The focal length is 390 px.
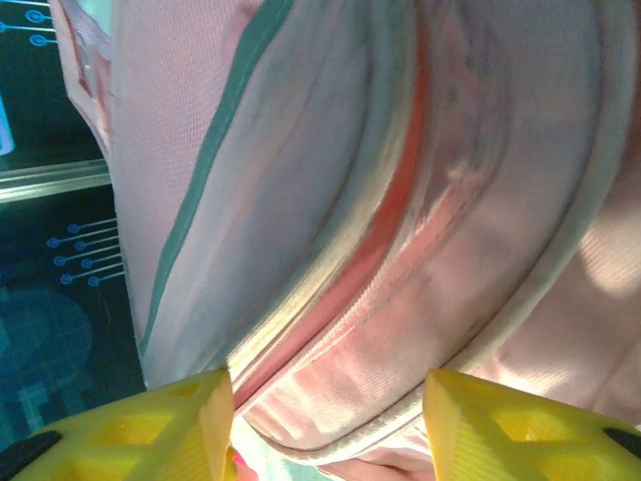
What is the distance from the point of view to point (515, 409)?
70 mm

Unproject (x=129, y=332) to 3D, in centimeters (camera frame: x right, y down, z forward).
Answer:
(-36.0, 16.4, 73.0)

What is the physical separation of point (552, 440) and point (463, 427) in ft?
0.045

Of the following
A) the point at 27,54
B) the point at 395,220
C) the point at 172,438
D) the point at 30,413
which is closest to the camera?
the point at 172,438

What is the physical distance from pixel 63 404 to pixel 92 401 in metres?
0.042

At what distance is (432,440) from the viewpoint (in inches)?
3.44

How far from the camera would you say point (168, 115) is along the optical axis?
0.156 metres

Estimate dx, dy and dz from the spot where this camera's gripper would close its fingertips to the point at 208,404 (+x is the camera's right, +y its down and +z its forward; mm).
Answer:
(-24, -3, -16)

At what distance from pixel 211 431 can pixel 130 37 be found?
0.502 ft

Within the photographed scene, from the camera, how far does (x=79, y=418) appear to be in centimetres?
6.8

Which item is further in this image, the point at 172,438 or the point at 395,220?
the point at 395,220

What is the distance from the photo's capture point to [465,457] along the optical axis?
0.223 feet

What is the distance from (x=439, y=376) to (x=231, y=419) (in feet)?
0.162

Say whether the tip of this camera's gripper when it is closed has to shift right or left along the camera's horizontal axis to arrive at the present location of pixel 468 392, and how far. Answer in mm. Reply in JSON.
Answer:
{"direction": "right", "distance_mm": 27}

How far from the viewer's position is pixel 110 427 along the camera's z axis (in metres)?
0.069

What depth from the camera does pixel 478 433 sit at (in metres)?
0.063

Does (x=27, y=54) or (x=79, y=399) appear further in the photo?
(x=79, y=399)

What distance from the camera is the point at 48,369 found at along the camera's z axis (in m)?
0.652

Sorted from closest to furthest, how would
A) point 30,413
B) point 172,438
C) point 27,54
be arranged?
1. point 172,438
2. point 27,54
3. point 30,413

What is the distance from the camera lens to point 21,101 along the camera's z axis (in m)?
0.559

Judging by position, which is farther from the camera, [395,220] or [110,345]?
[110,345]

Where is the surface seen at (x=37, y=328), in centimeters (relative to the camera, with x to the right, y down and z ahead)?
(-48.7, 14.3, 66.3)

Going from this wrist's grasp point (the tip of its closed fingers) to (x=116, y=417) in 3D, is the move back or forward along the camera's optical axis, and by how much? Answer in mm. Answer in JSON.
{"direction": "back", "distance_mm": 23}

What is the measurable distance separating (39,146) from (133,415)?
30.15 inches

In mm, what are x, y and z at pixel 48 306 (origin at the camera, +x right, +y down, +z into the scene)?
(-480, 108, 681)

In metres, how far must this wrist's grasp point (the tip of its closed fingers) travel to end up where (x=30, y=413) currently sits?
0.748
